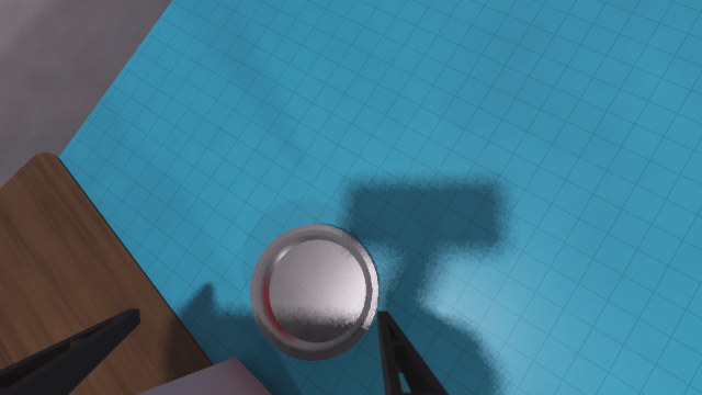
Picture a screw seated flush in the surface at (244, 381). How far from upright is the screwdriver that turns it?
90 degrees
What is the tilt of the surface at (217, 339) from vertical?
90 degrees
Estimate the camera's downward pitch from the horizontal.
74 degrees
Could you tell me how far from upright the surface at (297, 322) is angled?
90 degrees
